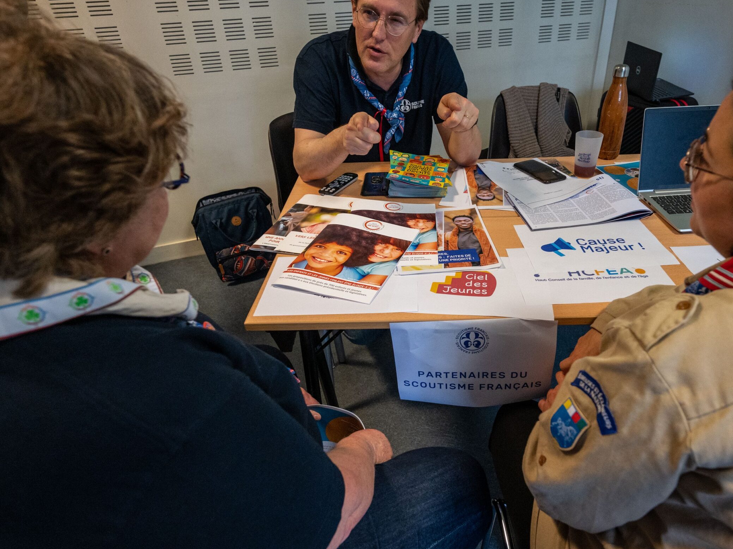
- Compute the depth of the woman's eyeglasses at (697, 169) in camera coordinates. I need it in m.
= 0.71
- The copper water bottle at (614, 114) and the black backpack at (234, 232): which is further from the camera?
= black backpack
- Tell me the distance from the viewpoint to point (162, 7). I need it in m.
= 1.69
- What's the as-the-crow-flies distance from the blue scout scarf with patch at (375, 103) to the copper water bottle at (614, 114) in m?
= 0.60
- Does the gap between the lens and the blue scout scarf with patch at (375, 103) exceed 0.8 metres? (Y/N)
= Y
- Farther one, the open magazine at (585, 207) or point (12, 346)?
= open magazine at (585, 207)
- Give the depth of point (570, 20) relative to the camera. I need it in m.
= 2.13
- Estimate the distance from the camera to point (165, 372). I need it in m.
= 0.55
